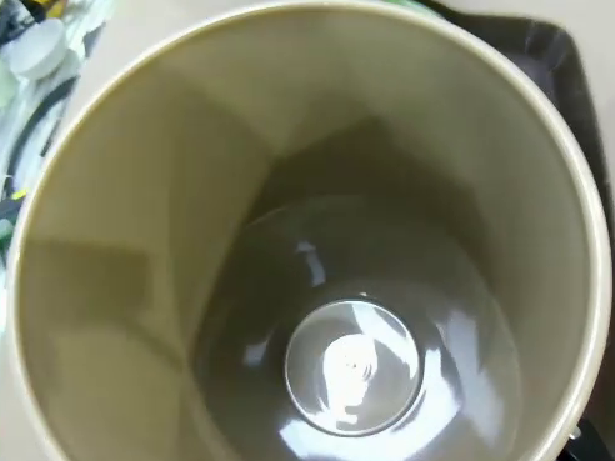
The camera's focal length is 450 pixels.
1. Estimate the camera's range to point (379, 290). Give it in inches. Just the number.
6.1
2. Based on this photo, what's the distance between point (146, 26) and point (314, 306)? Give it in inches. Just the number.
14.6
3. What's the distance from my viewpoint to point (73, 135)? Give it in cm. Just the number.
8.9
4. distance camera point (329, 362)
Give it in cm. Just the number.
15.4
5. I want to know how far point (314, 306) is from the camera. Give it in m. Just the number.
0.160
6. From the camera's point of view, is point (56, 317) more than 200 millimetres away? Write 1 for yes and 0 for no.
0
